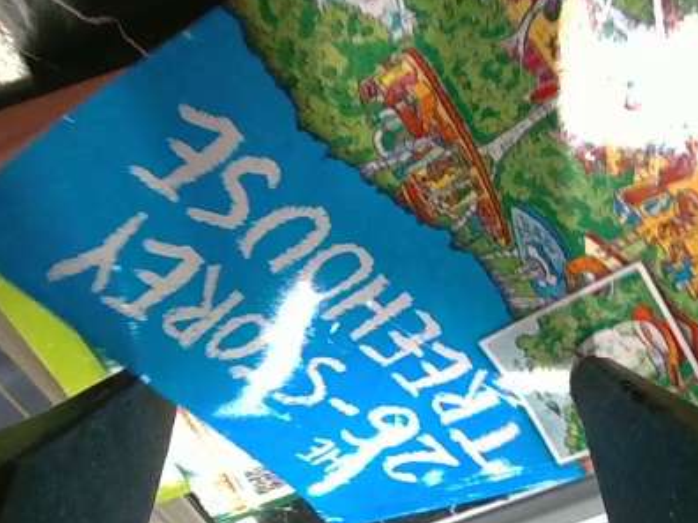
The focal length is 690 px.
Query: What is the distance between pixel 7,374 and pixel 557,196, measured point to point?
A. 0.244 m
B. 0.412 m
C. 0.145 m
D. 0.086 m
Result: C
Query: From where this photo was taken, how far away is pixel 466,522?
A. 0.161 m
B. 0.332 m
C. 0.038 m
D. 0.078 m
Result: B
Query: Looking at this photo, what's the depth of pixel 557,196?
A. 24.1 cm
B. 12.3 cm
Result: B
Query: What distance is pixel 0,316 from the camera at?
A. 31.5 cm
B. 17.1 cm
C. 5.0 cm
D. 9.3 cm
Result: B
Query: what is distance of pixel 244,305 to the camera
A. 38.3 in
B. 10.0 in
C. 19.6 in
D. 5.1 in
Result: D
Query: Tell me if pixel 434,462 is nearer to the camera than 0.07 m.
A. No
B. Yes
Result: A
